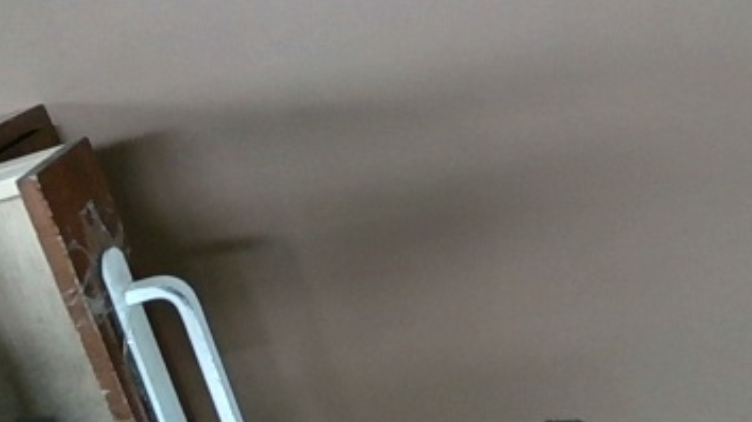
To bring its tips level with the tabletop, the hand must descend 38.0cm.
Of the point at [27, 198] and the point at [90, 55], the point at [27, 198] is higher.
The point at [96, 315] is 18.1cm above the tabletop.
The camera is 52.5cm above the tabletop.
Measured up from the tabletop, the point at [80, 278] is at 18.3cm.
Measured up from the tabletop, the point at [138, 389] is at 17.0cm.
